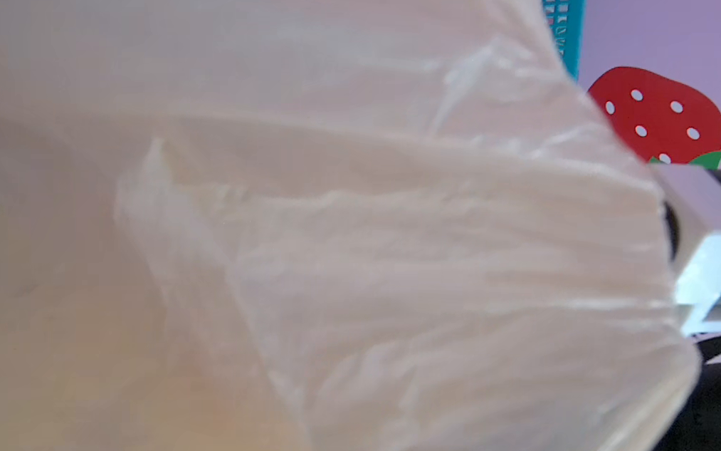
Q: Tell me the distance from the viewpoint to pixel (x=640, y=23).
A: 625 mm.
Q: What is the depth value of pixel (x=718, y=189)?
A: 121 mm.
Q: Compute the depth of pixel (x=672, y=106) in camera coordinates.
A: 610 mm.
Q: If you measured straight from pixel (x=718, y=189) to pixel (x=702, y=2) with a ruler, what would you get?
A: 608 mm.
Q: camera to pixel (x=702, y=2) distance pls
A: 584 mm.
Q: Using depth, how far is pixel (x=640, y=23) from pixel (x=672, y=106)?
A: 108 mm.
